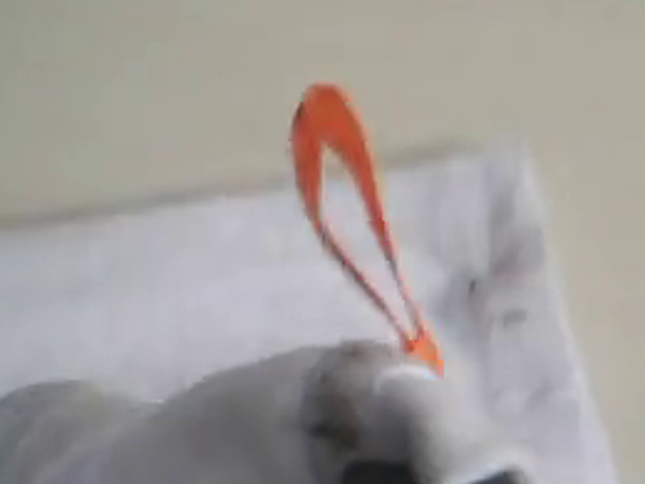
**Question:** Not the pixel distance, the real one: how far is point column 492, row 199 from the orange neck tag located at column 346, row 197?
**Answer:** 3.6 cm

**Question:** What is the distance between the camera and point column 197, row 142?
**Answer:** 29.8 cm

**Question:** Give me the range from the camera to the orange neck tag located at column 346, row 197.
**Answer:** 29.4 cm

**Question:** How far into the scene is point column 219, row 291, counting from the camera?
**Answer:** 28.2 cm

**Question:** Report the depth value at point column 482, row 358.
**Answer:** 27.8 cm

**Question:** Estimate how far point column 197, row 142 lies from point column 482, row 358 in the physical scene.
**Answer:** 8.6 cm

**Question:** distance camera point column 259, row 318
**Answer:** 28.0 cm

